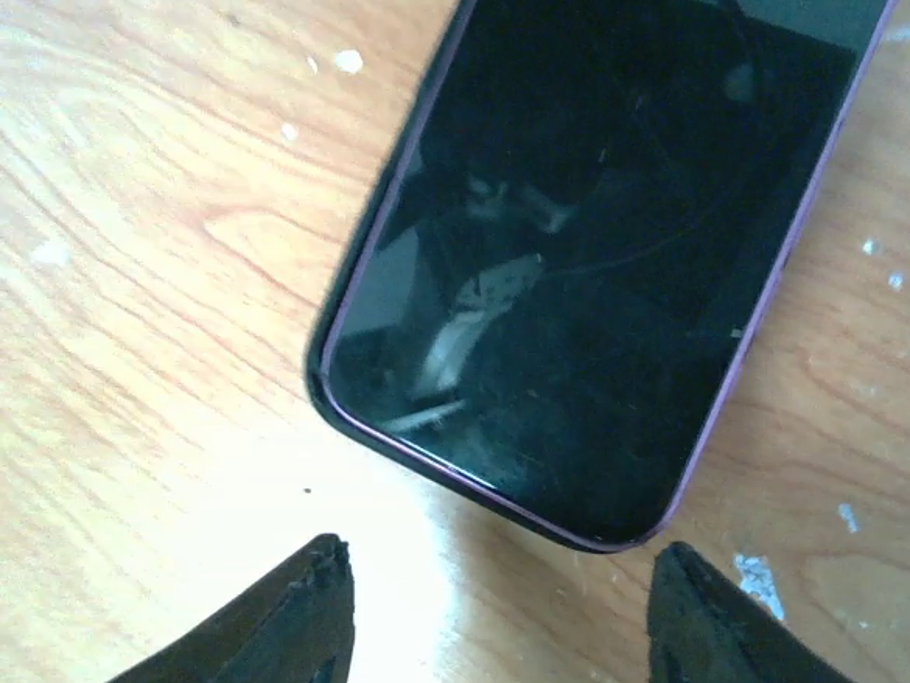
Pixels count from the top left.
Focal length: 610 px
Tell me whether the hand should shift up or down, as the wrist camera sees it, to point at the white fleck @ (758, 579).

Down

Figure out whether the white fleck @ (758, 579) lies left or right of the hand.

Right

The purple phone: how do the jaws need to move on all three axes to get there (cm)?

Right by 1.3 cm / up by 4.2 cm / forward by 3.7 cm

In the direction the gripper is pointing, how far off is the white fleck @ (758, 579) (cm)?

0.9 cm

